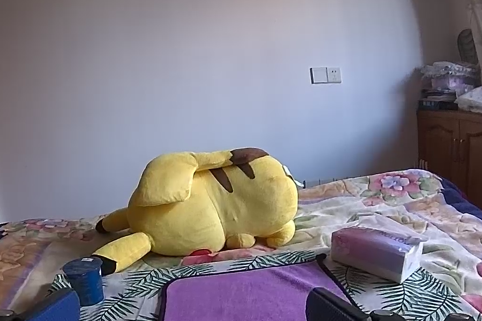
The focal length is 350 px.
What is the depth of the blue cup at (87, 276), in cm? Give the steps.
Physical span ≈ 8.0 cm
Edge pixels: (78, 258), (100, 302)
Span in the image = √((100 - 78)² + (302 - 258)²) = 49 px
Distance from the camera = focal length · physical span / span in the image = 350 · 8.0 / 49 = 57.1 cm
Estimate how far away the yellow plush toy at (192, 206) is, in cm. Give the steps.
Physical span ≈ 21.0 cm
Edge pixels: (184, 152), (199, 248)
Span in the image = √((199 - 184)² + (248 - 152)²) = 97 px
Distance from the camera = focal length · physical span / span in the image = 350 · 21.0 / 97 = 75.8 cm
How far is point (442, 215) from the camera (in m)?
0.760
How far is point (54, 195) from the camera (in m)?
1.792
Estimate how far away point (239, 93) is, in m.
1.658
